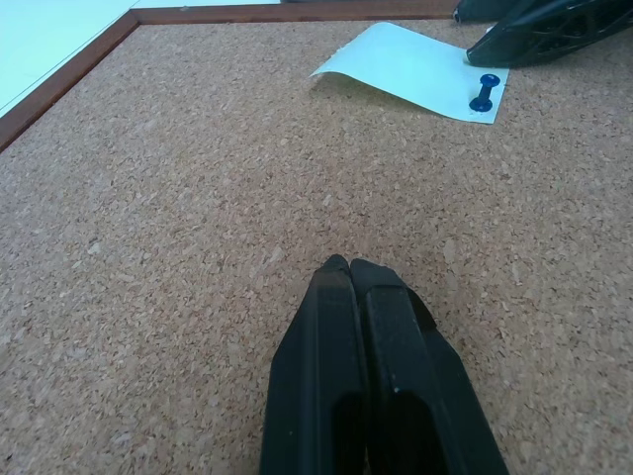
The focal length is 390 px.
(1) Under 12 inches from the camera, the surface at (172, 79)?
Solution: Yes.
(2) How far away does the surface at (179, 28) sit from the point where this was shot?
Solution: Approx. 8.9 inches.
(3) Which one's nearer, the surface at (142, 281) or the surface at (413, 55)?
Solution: The surface at (142, 281).
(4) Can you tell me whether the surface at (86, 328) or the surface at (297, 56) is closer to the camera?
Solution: The surface at (86, 328).
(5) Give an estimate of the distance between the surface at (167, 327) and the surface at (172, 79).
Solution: Approx. 5.3 inches.
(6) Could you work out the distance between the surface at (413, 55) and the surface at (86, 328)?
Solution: Approx. 6.4 inches.
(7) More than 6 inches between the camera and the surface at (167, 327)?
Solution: No.
